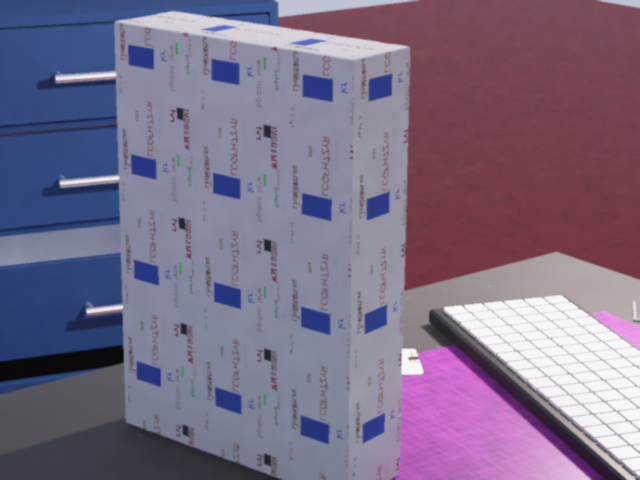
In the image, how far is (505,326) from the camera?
1.37 metres

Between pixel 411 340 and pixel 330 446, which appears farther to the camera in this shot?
pixel 411 340

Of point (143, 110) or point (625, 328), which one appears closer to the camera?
point (143, 110)

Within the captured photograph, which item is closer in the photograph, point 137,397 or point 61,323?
point 137,397

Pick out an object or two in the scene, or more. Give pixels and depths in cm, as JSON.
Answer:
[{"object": "box", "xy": [264, 242], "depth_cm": 107.8}]

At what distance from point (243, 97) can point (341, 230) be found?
0.11 metres

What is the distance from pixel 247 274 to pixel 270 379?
0.07 m

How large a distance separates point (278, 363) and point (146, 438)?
5.76 inches

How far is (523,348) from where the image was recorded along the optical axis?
131.8 centimetres

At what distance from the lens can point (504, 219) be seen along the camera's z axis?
3864mm

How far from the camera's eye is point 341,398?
106.7cm

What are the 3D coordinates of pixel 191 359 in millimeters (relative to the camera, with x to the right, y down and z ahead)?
(-90, 84, 1148)

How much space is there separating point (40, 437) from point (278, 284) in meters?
0.23

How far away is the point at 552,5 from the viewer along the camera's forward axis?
6924 mm

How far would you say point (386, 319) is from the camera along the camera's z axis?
1079 mm

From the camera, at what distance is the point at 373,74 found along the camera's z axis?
1.01 m

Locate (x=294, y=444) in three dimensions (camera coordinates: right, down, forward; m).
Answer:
(-0.017, 0.138, 1.103)

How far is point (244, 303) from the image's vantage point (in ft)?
3.62
